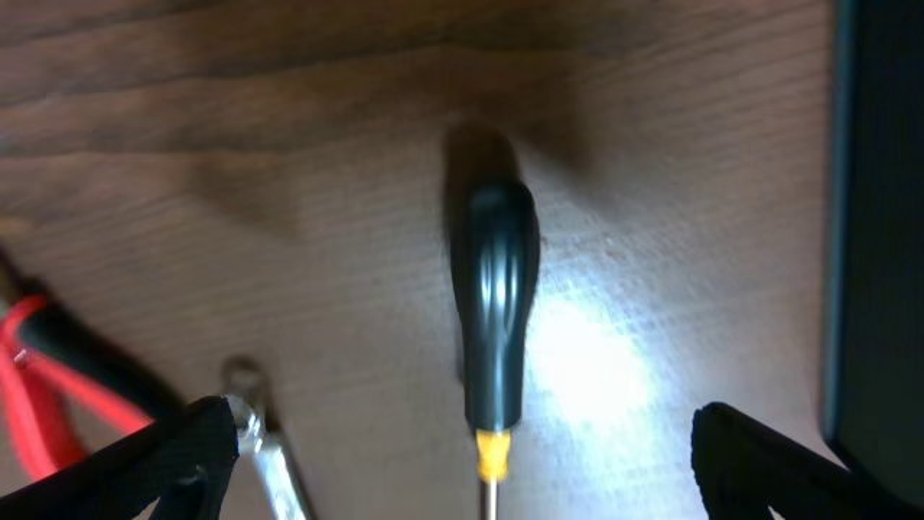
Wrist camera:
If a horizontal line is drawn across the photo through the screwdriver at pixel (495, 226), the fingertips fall below it.
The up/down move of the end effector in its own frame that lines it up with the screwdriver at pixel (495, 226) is 3 cm up.
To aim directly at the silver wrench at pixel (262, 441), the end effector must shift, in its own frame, down.
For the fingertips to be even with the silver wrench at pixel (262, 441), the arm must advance 4 cm.
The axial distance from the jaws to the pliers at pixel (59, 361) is 4 cm.
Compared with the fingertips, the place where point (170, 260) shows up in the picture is higher.
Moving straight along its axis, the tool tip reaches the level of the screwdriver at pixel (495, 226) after 3 cm.
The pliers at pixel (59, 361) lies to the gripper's left.
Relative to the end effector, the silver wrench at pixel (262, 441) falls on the left.
